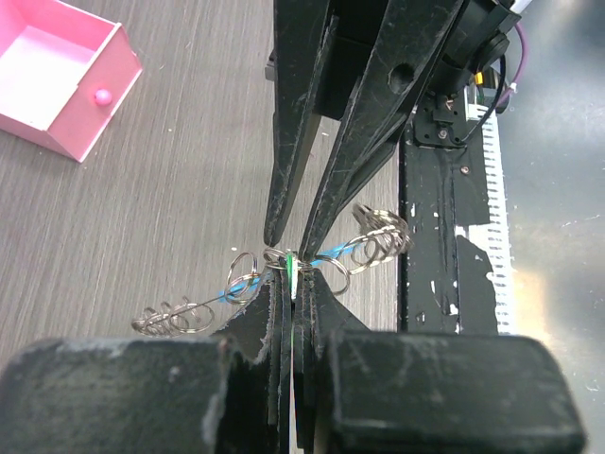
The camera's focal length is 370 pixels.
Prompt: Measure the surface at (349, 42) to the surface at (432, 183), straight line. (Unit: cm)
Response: Approx. 35 cm.

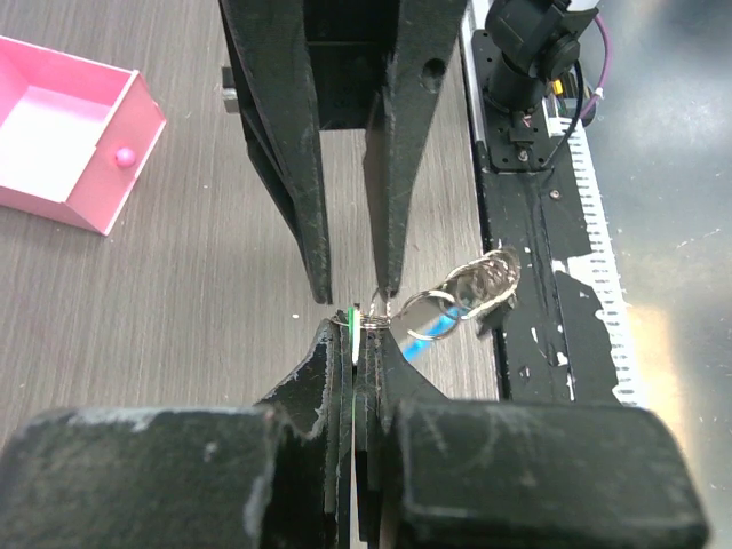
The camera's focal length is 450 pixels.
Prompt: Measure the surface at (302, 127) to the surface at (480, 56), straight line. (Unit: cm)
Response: Approx. 48 cm.

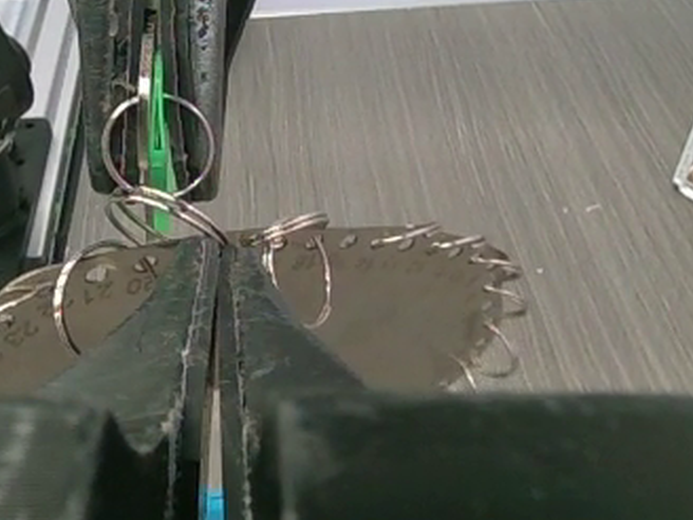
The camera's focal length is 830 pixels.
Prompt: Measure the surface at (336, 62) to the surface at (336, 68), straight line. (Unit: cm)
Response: Approx. 1 cm.

